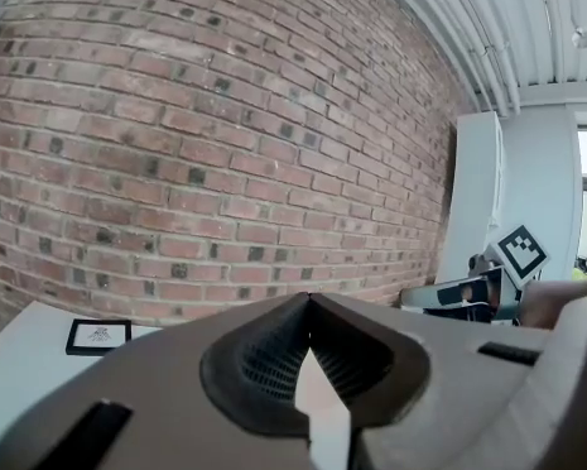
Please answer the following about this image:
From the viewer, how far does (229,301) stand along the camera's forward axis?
527 mm

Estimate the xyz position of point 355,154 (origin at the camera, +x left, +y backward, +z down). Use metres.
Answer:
(-0.216, -0.601, -0.276)

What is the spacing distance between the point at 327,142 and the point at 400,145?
1.369 ft

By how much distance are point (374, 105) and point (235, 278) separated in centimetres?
77.5

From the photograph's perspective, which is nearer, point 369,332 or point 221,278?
point 369,332

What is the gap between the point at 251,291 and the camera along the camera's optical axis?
0.55 m

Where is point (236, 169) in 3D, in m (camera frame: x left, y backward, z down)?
(0.144, -0.447, -0.159)

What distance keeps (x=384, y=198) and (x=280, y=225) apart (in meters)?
0.46

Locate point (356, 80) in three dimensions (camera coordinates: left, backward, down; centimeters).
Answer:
(-22.7, -52.6, -55.2)

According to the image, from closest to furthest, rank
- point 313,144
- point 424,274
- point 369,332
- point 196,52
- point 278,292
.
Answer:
point 369,332, point 196,52, point 313,144, point 278,292, point 424,274

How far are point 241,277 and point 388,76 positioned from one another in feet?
3.16

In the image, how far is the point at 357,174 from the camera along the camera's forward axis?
628mm

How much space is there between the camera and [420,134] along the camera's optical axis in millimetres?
768

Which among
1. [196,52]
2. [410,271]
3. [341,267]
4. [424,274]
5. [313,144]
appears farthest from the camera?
[424,274]

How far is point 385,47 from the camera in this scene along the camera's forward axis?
1.788 ft

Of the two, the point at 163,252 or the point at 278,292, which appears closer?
the point at 163,252

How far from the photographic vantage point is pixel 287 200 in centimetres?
53.2

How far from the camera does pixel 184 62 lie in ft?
1.02

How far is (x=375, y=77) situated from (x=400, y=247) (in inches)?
30.53

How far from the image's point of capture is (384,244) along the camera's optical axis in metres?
0.79

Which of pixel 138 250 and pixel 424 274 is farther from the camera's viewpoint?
pixel 424 274

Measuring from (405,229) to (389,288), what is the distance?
30.7cm

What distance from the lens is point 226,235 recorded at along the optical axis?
1.573 ft
